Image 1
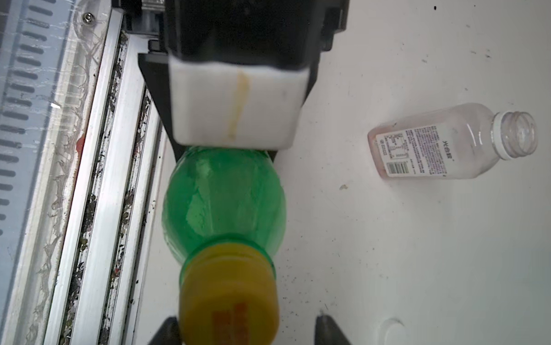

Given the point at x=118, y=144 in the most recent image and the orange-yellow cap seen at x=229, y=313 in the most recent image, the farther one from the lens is the point at x=118, y=144 in the most recent image.
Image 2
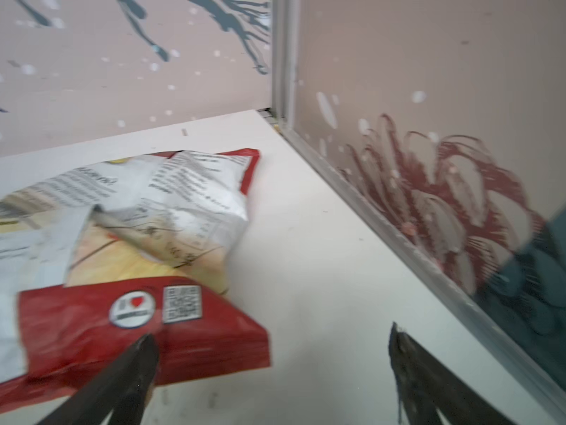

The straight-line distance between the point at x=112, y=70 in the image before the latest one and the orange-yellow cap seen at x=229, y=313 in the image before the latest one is 0.258 meters.
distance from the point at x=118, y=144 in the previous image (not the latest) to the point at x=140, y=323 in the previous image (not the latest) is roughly 0.154 meters
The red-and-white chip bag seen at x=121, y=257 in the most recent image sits 0.114 meters from the camera.
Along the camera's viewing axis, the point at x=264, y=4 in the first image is 0.054 meters out.
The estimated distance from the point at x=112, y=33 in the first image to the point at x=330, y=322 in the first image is 0.289 meters.
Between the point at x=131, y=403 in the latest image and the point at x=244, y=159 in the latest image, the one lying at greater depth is the point at x=244, y=159 in the latest image.
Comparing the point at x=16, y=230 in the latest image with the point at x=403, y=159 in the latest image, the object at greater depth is the point at x=403, y=159 in the latest image.
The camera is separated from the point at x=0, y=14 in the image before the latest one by 0.226 meters.
